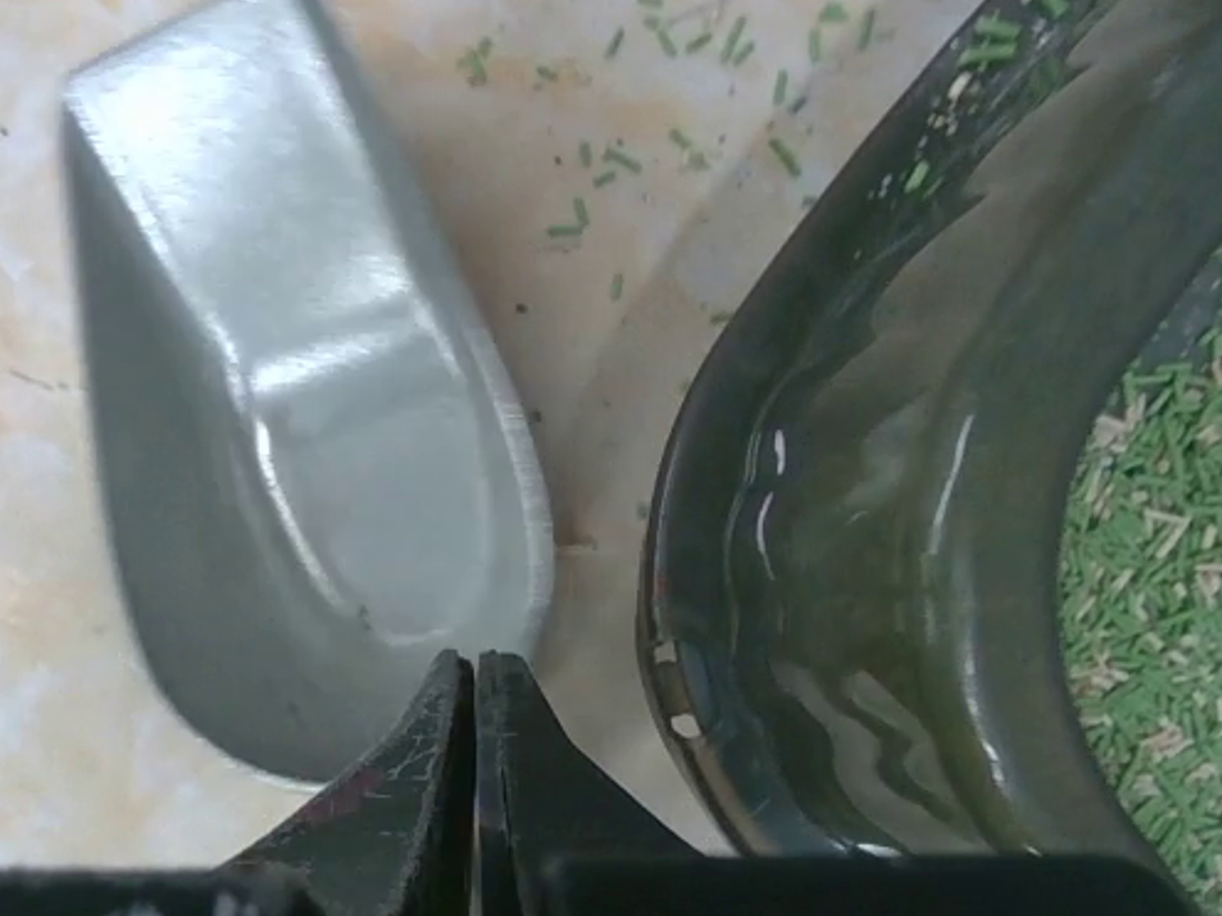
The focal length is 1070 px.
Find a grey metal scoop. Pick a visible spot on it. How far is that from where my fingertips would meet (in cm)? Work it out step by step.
Where the fingertips would meet: at (485, 676), depth ≈ 14.9 cm
Grey metal scoop: at (327, 514), depth ≈ 21.7 cm
Ahead = object depth − fingertip depth = 21.7 − 14.9 = 6.8 cm
Right of the fingertips ≈ -3.4 cm
Down from the fingertips ≈ -2.3 cm
Straight-line distance = √(ahead² + right² + down²) = √(6.8² + (-3.4)² + (-2.3)²) = 7.9 cm
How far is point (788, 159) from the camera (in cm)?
21.8
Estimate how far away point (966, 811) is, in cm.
10.3
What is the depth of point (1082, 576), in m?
0.20
